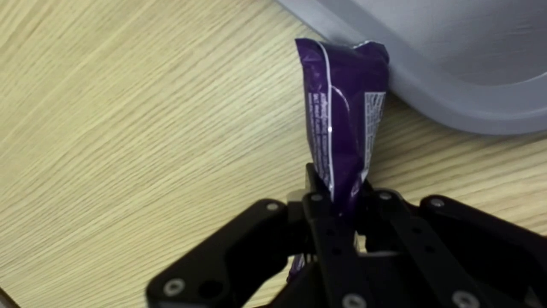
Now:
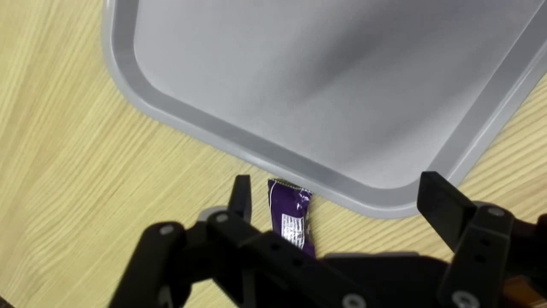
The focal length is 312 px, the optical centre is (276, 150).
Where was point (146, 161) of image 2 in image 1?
out of view
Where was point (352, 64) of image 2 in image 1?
out of view
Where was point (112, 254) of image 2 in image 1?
[27, 131]
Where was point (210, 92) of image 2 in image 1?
out of view
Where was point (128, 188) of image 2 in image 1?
[56, 24]
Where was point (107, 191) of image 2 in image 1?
[25, 25]
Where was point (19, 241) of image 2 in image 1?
out of view
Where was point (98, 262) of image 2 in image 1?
[7, 140]
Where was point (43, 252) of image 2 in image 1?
out of view
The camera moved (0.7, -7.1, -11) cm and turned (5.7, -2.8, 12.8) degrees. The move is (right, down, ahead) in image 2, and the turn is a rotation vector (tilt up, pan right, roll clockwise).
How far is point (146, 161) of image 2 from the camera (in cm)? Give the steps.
Same point in image 1: out of view, so can't triangulate
Depth ≈ 31.6 cm
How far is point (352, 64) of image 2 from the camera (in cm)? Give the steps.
Same point in image 1: out of view, so can't triangulate
Depth ≈ 23.2 cm
